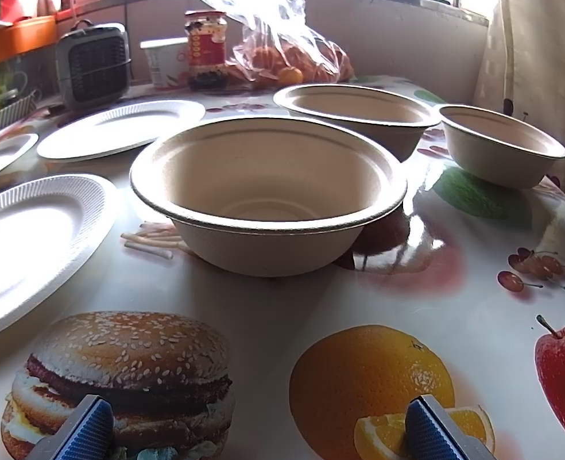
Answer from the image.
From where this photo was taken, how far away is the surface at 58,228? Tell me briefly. Somewhere near 7.7 inches.
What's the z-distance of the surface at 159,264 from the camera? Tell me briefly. Somewhere near 6.7 inches.
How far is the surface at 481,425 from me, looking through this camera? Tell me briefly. Around 4.0 inches.
